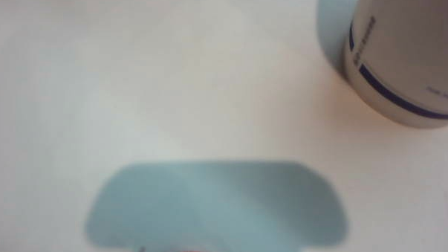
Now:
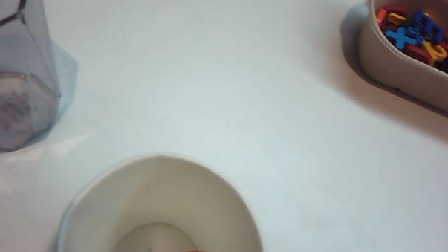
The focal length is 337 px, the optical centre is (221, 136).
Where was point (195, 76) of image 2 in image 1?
out of view
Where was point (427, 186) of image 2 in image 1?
out of view
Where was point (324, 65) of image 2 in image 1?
out of view
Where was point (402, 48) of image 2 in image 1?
out of view
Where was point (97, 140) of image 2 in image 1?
out of view
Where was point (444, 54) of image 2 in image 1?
out of view
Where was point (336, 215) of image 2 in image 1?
out of view
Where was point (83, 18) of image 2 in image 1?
out of view
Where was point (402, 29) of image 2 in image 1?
out of view
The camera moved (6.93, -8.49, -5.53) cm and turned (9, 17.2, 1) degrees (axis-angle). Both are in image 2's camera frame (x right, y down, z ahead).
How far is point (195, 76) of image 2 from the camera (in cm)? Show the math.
Match in image 1: out of view, so can't triangulate
Depth by eye ≈ 26.7 cm
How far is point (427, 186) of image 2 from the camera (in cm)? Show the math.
Match in image 1: out of view, so can't triangulate
Depth by eye ≈ 26.8 cm
